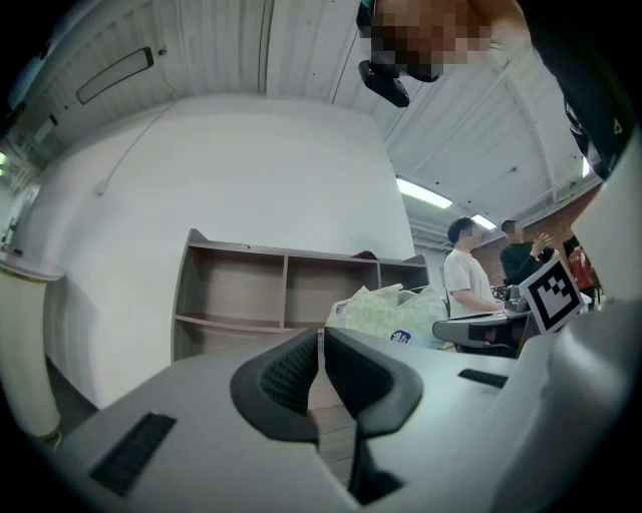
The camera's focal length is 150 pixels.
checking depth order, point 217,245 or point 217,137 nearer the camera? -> Between point 217,245 and point 217,137, the one that comes first in depth is point 217,245.
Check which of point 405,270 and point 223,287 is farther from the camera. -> Depth comparison of point 405,270 and point 223,287: the farther is point 405,270.
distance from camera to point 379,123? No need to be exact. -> From where the picture was taken, point 379,123 is about 1390 millimetres away.
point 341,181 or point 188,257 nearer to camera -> Depth-wise, of point 341,181 and point 188,257, the nearer is point 188,257.
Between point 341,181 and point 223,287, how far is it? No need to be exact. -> Straight-line distance, point 223,287 to point 341,181: 781 millimetres.
